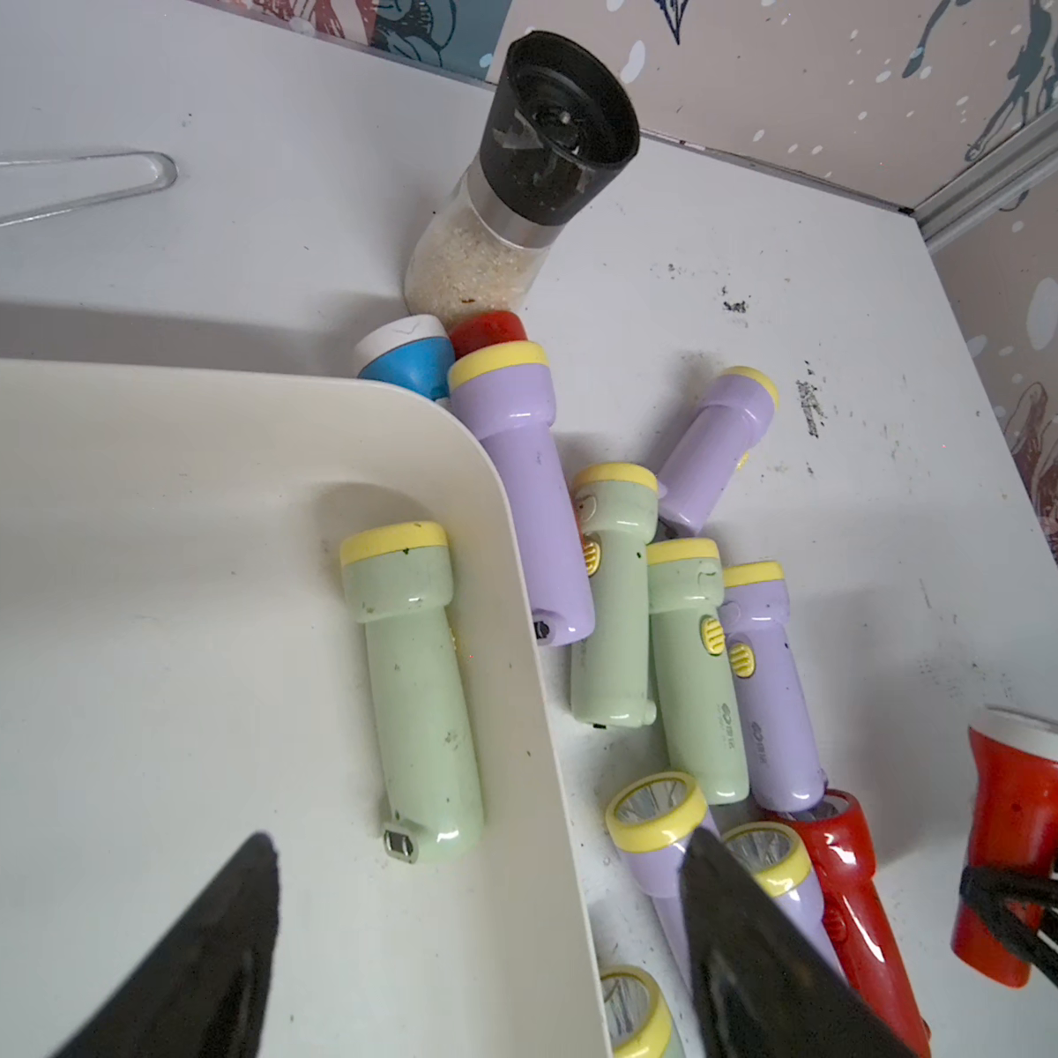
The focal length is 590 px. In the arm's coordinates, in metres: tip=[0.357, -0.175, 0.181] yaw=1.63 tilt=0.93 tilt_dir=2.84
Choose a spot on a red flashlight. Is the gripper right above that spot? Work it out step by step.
Red flashlight: at (1036, 758)
Spot straight below the gripper: (298, 806)
Offset right in the image: about 0.306 m
Offset up in the image: about 0.015 m
Image right, in the arm's axes = (cos(yaw), sin(yaw)) = (cos(1.63), sin(1.63)) = (-0.059, 0.998)
Image up, in the arm's axes = (-sin(yaw), cos(yaw)) = (-0.998, -0.059)
Move = offset right * image right + offset up * image up = 0.306 * (-0.059, 0.998) + 0.015 * (-0.998, -0.059) = (-0.033, 0.305) m
New position = tip + move = (0.357, -0.175) + (-0.033, 0.305) = (0.324, 0.130) m
Distance to move = sqrt((-0.033)^2 + 0.305^2) = 0.307 m
Lined up (within 0.02 m)? 0.307 >= 0.02, so no
